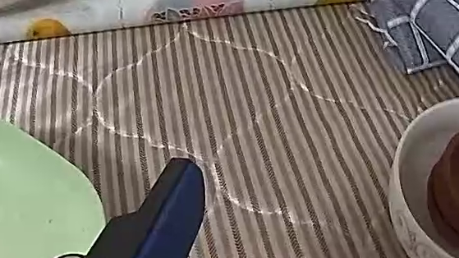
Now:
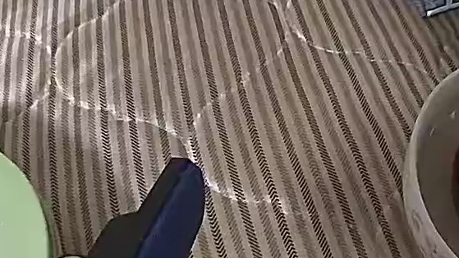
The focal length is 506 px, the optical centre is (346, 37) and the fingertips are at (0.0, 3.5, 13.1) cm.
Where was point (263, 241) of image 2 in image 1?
[274, 242]
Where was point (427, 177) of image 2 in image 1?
[409, 195]
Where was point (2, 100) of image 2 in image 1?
[49, 125]
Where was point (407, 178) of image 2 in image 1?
[392, 196]
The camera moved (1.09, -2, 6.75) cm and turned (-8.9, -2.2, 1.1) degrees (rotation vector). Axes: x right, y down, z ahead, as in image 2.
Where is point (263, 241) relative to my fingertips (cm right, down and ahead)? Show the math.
Match in image 1: (274, 242)
Lens distortion: large, but it has little effect on this depth
Without the rotation = (274, 242) rotated by (8.9, 2.2, -1.1) degrees = (300, 156)
Shift in y = 156 - 241 = -85 px
Pixels from centre = 156 - 37 = 119 px
Depth = (focal length * move down - pixels from centre * move ahead) / shift = (506 * (-2) - 119 * 6.75) / (-85) = (-1012 - 803.25) / (-85) = -1815.25 / (-85) = 21.4 cm
Right of the camera ~ -3.7 cm
Down from the camera ~ 9.2 cm
From the fingertips = (right, down, depth) - fingertips = (-3.7, 9.2, 21.4) - (0.0, 3.5, 13.1) = (-3.7, 5.7, 8.3) cm
Would closing now pinch that exact spot? no
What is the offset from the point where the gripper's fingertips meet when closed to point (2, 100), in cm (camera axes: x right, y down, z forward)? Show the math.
Match in image 1: (49, 125)
Lens distortion: too large to triangulate
Depth ~ 24.3 cm
Right of the camera ~ -19.9 cm
Down from the camera ~ 3.7 cm
From the fingertips = (right, down, depth) - fingertips = (-19.9, 3.7, 24.3) - (0.0, 3.5, 13.1) = (-19.9, 0.2, 11.2) cm
Would closing now pinch that exact spot? no
